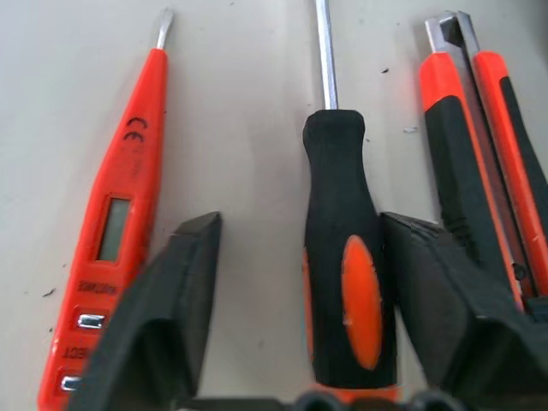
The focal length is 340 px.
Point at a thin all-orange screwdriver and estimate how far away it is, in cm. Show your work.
Position in the image: (109, 235)
Edge pixels: (87, 205), (152, 223)
Span in the image = sqrt((152 - 87)^2 + (223 - 205)^2) = 67 px
True span ≈ 1.7 cm
Distance from the camera = focal length * true span / span in the image = 340 * 1.7 / 67 = 8.6 cm
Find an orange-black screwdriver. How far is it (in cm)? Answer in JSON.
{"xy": [343, 282], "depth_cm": 8.4}
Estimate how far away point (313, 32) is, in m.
0.120
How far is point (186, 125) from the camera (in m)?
0.107
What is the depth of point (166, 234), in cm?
10.0
